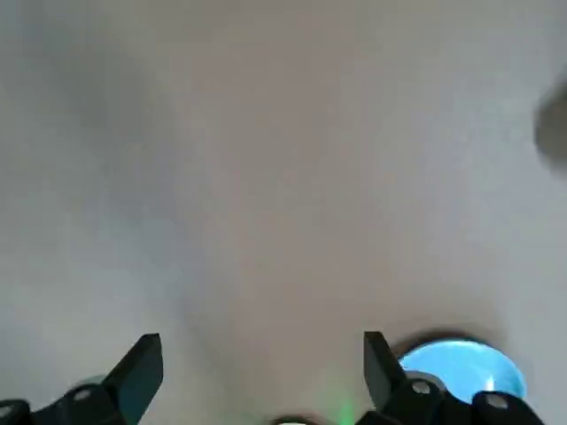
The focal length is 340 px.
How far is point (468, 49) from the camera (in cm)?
38.9
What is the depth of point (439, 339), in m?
0.51
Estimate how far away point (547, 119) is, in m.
0.40
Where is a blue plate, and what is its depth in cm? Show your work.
Pixel: (469, 367)
Endpoints: (423, 344), (521, 398)
Apparent size = √((521 − 423)² + (398 − 344)²) = 112 px
Physical size ≈ 16.6 cm
Depth = focal length × physical size / apparent size = 340 × 16.6 / 112 = 50.4 cm
